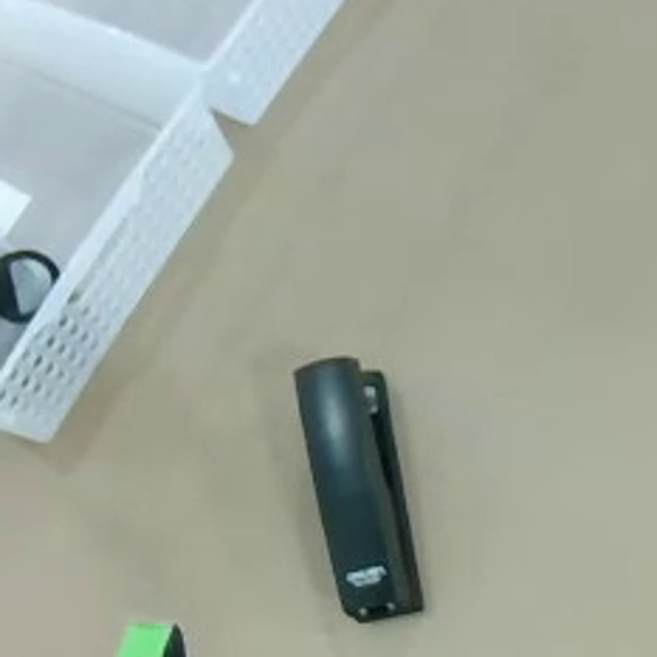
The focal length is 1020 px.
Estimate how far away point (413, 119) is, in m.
0.552
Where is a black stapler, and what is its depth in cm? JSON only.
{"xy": [356, 489], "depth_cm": 43.9}
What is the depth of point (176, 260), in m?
0.553
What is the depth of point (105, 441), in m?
0.524
